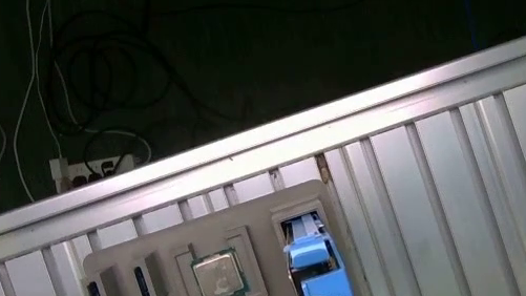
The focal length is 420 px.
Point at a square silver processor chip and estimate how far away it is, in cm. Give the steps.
Pixel: (217, 275)
Edge pixels: (199, 284), (237, 270)
Apparent size = sqrt((237 - 199)^2 + (284 - 270)^2) = 40 px
True size: about 3.2 cm
Depth = focal length * true size / apparent size = 420 * 3.2 / 40 = 33.6 cm
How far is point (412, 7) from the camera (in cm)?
118.4
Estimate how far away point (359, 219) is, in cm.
34.7
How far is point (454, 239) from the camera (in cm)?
34.8
